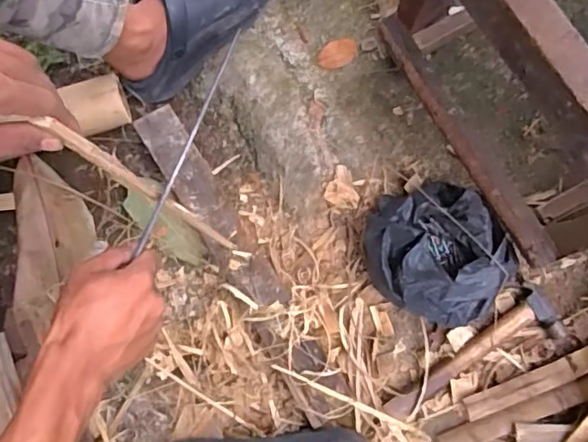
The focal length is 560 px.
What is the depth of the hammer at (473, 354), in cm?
68.8
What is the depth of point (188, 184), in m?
0.731
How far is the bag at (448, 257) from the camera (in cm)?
68.6
